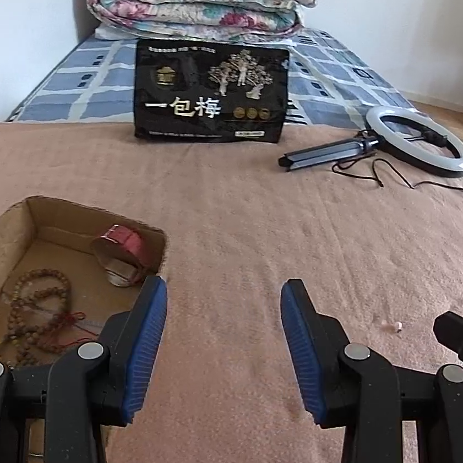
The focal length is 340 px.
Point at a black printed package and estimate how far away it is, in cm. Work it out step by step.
Pixel: (194, 90)
Edge pixels: (208, 141), (213, 42)
Span in the image = sqrt((213 - 208)^2 + (141 - 42)^2) = 99 px
Physical span ≈ 15.0 cm
Depth = focal length * physical span / span in the image = 340 * 15.0 / 99 = 51.5 cm
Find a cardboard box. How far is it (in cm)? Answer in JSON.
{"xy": [41, 232], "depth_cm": 33.5}
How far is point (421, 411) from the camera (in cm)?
6.1
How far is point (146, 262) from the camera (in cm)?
29.1
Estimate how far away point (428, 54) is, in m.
1.561
